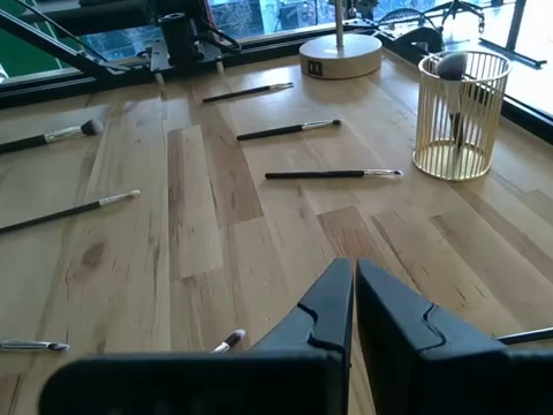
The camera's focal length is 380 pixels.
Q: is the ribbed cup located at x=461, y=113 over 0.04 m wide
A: yes
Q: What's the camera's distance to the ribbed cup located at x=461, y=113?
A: around 0.336 m
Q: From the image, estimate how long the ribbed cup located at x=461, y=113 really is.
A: around 0.116 m
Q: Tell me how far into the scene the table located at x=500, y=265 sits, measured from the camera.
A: around 0.280 m
